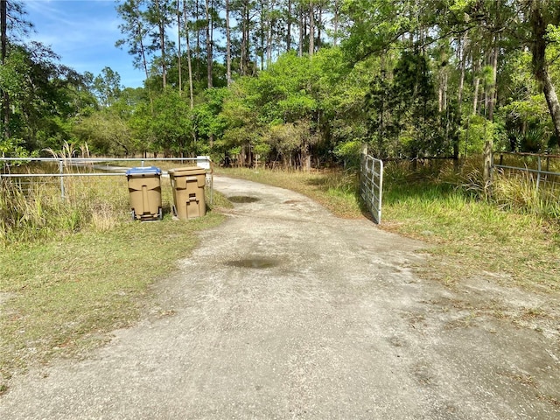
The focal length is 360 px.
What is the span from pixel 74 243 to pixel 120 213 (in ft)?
6.19

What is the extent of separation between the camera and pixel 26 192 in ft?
24.0

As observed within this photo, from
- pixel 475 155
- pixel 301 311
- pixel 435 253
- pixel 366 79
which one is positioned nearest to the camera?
pixel 301 311

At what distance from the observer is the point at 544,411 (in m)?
2.40

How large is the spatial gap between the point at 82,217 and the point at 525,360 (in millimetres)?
7524

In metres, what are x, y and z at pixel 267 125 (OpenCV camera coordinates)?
(-0.75, -4.99, 21.08)

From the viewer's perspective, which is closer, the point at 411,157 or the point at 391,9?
the point at 391,9

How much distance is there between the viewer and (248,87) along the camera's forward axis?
22578mm

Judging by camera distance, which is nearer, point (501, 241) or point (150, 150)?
point (501, 241)

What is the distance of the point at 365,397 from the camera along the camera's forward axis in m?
2.52

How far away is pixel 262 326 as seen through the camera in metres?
3.50

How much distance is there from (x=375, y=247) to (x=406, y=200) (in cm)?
402

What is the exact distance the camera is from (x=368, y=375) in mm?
2760

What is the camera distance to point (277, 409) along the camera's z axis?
2.39 m

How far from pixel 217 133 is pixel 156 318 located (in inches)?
923

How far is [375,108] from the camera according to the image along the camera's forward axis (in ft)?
43.9

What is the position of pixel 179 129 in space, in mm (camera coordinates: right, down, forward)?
(-7771, -6210, 27688)

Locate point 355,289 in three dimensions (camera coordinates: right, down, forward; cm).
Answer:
(95, 99, 448)

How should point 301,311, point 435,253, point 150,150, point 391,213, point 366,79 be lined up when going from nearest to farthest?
point 301,311
point 435,253
point 391,213
point 366,79
point 150,150

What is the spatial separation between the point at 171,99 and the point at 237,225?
23.5 meters

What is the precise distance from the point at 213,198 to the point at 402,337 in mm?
7641

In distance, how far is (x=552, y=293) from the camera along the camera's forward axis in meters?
4.34

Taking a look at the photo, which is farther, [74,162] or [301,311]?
[74,162]
